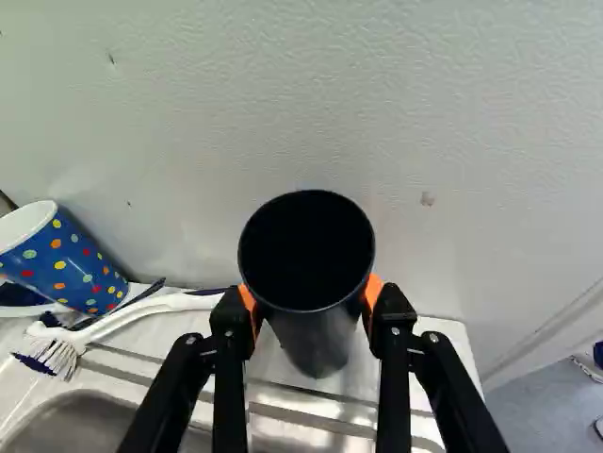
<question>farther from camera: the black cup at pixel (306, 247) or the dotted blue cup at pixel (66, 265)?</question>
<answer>dotted blue cup</answer>
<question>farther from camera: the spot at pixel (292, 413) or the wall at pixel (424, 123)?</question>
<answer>spot at pixel (292, 413)</answer>
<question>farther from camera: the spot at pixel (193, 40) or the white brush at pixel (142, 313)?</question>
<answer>white brush at pixel (142, 313)</answer>
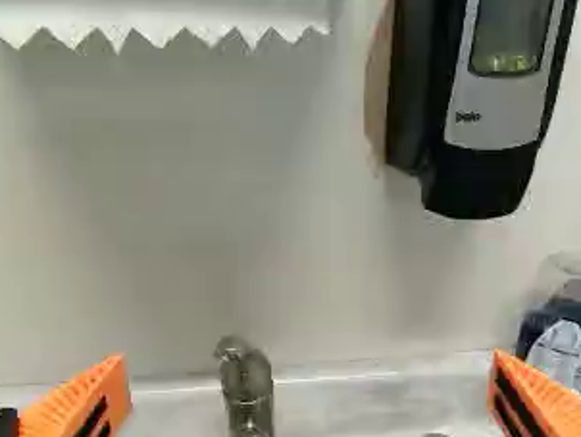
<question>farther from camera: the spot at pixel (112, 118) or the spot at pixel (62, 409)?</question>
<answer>spot at pixel (112, 118)</answer>
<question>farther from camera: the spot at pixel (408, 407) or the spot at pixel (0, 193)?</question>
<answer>spot at pixel (408, 407)</answer>
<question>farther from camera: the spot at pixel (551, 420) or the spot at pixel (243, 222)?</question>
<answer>spot at pixel (243, 222)</answer>
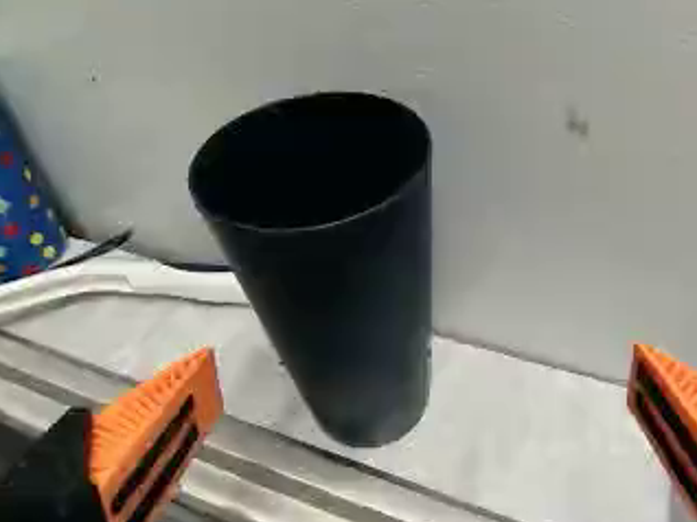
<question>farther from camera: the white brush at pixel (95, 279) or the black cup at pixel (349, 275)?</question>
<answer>white brush</answer>
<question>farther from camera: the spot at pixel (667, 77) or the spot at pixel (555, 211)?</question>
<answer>spot at pixel (555, 211)</answer>
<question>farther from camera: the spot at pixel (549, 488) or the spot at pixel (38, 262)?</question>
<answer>spot at pixel (38, 262)</answer>
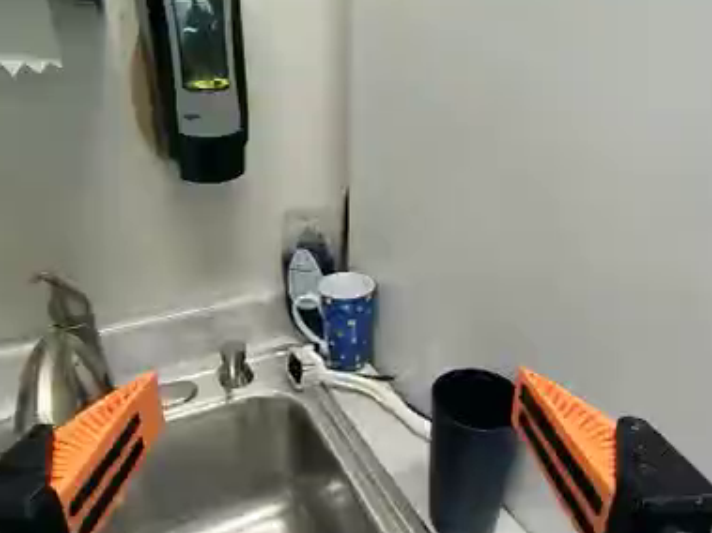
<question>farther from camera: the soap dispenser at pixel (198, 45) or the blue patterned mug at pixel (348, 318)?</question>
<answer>blue patterned mug</answer>
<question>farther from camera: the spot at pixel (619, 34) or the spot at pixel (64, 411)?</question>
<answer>spot at pixel (64, 411)</answer>
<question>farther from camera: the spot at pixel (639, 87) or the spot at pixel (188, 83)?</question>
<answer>spot at pixel (188, 83)</answer>
